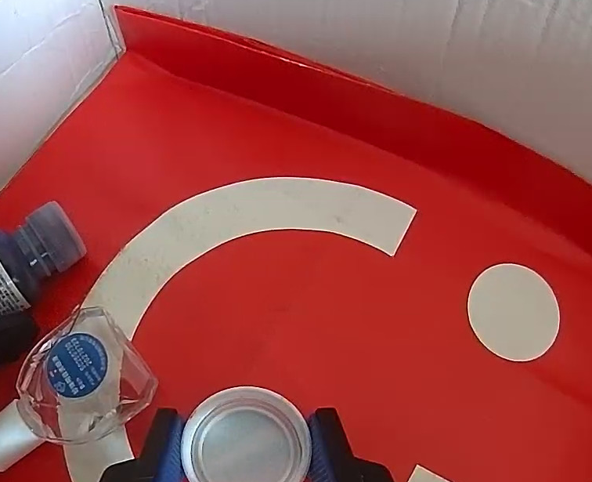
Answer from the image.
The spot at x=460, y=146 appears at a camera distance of 0.145 meters.
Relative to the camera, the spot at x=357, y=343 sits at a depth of 0.129 meters.
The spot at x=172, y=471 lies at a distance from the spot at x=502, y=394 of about 0.091 meters.
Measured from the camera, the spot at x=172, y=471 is 0.090 meters away.
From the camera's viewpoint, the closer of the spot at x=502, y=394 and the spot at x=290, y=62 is the spot at x=502, y=394.
